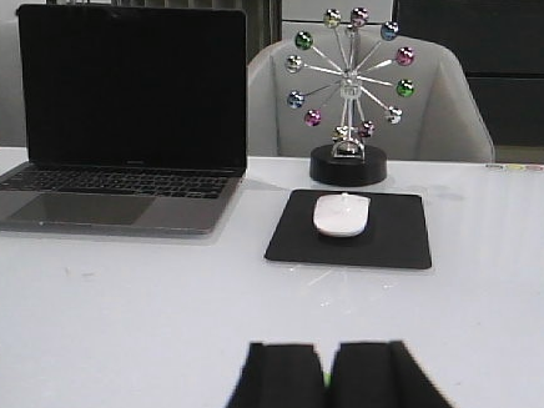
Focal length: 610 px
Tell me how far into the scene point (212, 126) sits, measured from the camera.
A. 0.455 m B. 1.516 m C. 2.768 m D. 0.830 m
D
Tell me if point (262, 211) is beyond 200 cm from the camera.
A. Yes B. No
B
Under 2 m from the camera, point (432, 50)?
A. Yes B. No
A
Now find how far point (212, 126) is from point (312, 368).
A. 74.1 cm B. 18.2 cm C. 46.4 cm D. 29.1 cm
A
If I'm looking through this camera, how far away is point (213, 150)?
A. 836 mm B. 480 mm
A
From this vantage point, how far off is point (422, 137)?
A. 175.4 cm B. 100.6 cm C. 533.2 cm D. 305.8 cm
B
